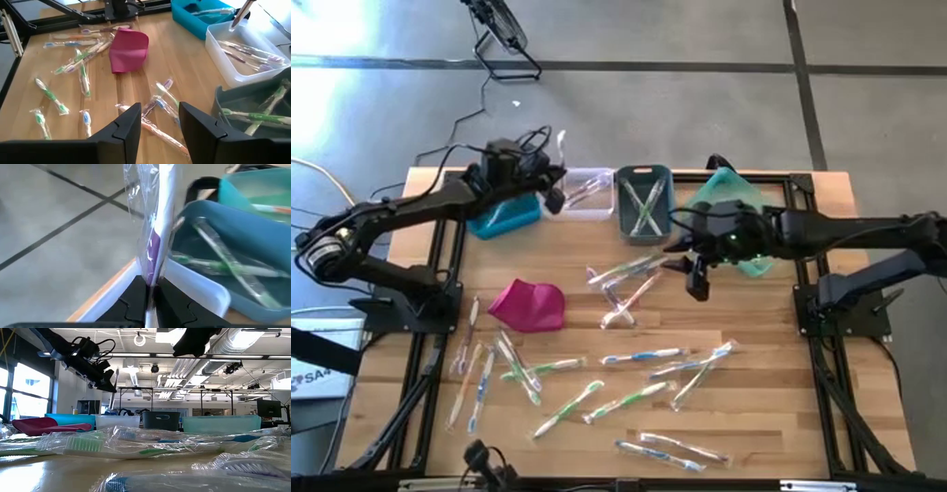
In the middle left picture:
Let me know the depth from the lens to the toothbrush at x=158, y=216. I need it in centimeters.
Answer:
around 8.7 cm
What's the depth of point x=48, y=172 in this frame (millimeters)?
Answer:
around 2680 mm
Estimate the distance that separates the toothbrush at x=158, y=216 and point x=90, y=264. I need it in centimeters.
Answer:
around 144.4 cm
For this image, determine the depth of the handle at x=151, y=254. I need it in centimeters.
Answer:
around 9.1 cm
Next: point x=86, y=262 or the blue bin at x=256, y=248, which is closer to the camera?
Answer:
the blue bin at x=256, y=248
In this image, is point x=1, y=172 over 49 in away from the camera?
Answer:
yep
